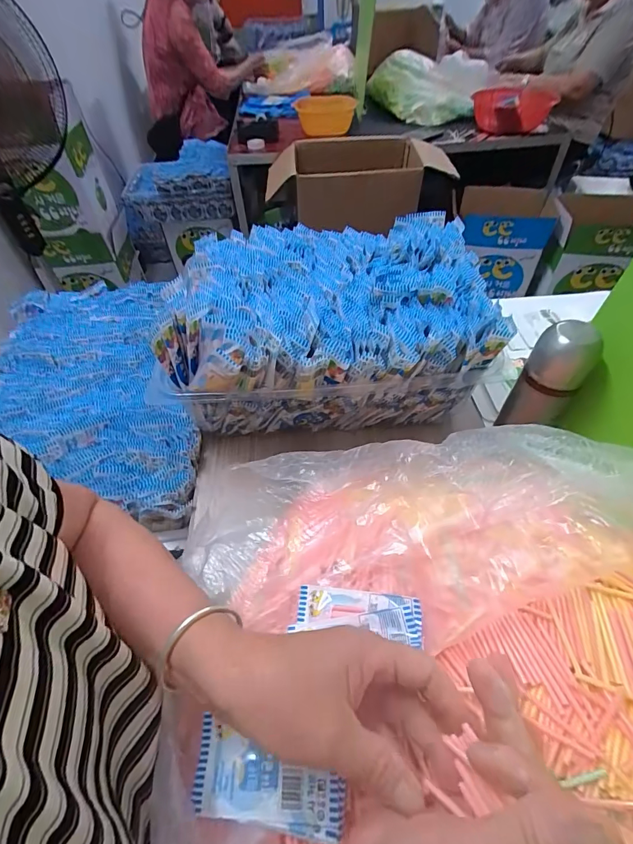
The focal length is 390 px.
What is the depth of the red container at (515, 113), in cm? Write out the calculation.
Edges: (472, 107), (558, 102)
Real span ≈ 30.6 cm
Span in the image = √((558 − 472)² + (107 − 102)²) = 86 px
Depth = focal length × real span ÷ span in the image = 390 × 30.6 ÷ 86 = 138.8 cm
